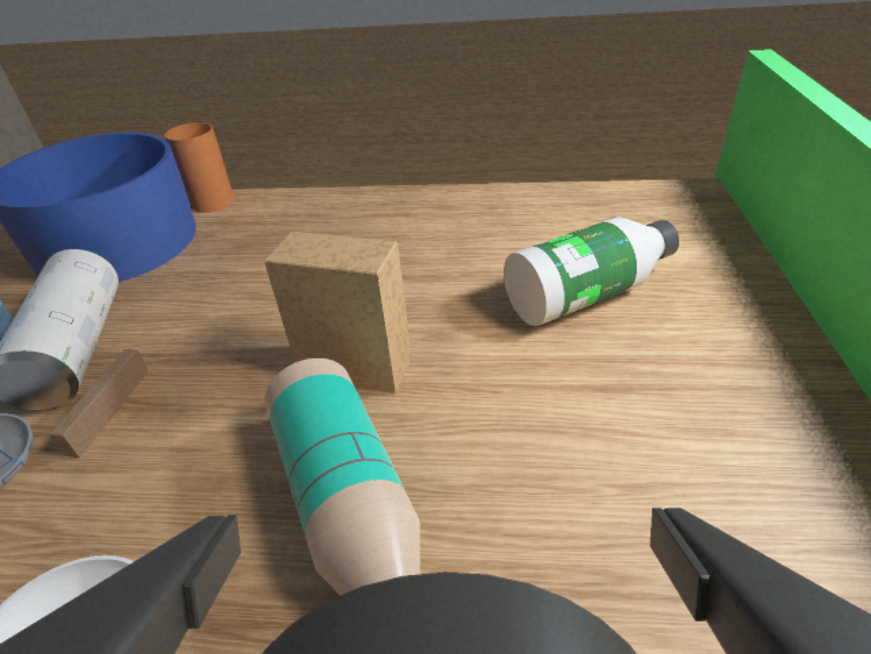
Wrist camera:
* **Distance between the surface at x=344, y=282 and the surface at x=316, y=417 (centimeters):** 8.0
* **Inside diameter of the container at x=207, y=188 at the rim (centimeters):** 4.4
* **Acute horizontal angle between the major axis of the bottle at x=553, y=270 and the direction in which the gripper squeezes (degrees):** 26
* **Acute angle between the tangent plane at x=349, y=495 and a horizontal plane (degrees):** 4
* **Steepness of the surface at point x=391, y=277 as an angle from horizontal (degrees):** 90
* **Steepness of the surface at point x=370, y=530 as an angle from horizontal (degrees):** 23
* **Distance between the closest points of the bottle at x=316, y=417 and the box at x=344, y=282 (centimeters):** 1.6
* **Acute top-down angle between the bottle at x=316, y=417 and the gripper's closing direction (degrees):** 66
